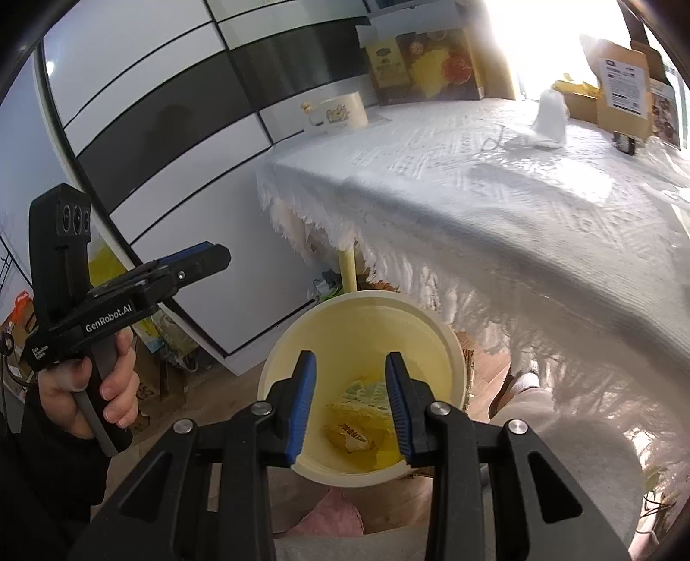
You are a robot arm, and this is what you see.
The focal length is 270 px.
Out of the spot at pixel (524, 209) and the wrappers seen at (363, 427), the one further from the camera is the wrappers seen at (363, 427).
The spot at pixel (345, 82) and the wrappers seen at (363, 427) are thirty-eight inches apart.
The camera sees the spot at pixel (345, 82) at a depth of twenty-seven inches.
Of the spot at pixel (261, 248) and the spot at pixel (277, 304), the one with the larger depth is the spot at pixel (277, 304).
